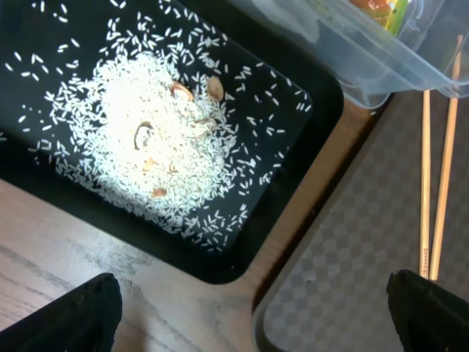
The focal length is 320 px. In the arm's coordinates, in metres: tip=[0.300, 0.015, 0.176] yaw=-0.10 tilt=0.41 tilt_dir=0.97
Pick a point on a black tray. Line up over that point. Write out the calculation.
Black tray: pixel (3, 157)
Where the gripper would land: (207, 194)
Error right in the image ≈ -0.154 m
Error up in the image ≈ 0.031 m
Image right, in the arm's axes = (cos(yaw), sin(yaw)) = (cos(-0.10), sin(-0.10)) = (0.995, -0.100)
Image up, in the arm's axes = (-sin(yaw), cos(yaw)) = (0.100, 0.995)
Move = error right × image right + error up × image up = -0.154 × (0.995, -0.100) + 0.031 × (0.100, 0.995) = (-0.150, 0.046) m
New position = tip + move = (0.300, 0.015) + (-0.150, 0.046) = (0.150, 0.061) m
Length of the move = √((-0.150)² + 0.046²) = 0.157 m
Lined up to begin with (within 0.02 m)? 0.157 ≥ 0.02, so no
